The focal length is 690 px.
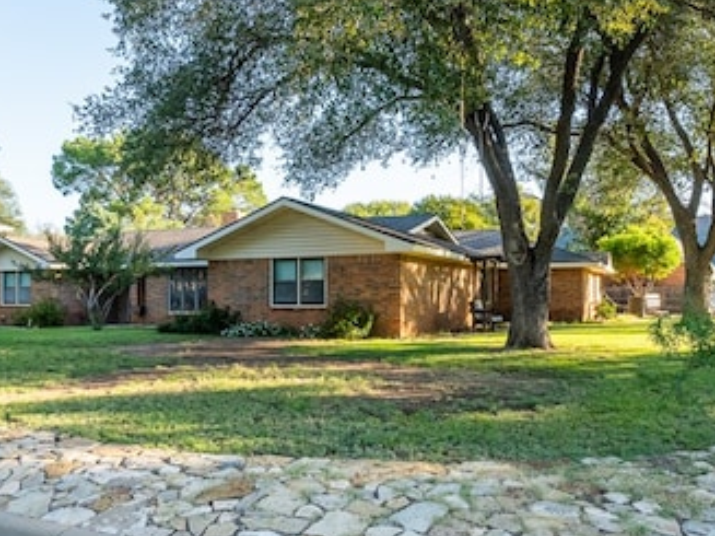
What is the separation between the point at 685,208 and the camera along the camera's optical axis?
19.3 meters

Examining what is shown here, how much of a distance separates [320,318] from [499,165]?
6.98 m

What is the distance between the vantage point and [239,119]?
12.6 m

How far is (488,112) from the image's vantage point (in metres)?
13.2

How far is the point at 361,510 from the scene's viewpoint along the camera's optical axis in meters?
3.83

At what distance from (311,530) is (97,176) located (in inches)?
1680

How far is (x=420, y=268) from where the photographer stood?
61.8ft

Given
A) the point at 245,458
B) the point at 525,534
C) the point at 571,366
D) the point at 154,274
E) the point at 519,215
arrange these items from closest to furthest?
the point at 525,534, the point at 245,458, the point at 571,366, the point at 519,215, the point at 154,274

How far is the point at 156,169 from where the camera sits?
40.6 ft

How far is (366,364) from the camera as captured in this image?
11.3 m

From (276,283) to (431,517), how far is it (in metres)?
15.5

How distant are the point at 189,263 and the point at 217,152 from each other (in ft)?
32.5

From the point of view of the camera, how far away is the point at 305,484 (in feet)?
14.2

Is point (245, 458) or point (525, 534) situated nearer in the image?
point (525, 534)

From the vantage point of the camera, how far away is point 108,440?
5.52 metres

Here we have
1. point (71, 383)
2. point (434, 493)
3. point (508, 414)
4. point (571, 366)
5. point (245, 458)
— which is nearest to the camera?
point (434, 493)

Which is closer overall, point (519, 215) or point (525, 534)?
point (525, 534)

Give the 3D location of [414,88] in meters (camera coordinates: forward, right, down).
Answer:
(11.06, 0.91, -2.84)

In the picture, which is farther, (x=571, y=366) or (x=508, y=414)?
(x=571, y=366)

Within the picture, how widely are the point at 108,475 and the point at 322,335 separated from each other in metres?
12.7

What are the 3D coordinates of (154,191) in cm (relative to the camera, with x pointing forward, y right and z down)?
(1373, -404, -150)

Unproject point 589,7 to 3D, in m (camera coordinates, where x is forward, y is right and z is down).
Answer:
(7.72, 2.57, -2.87)

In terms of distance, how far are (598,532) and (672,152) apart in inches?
714
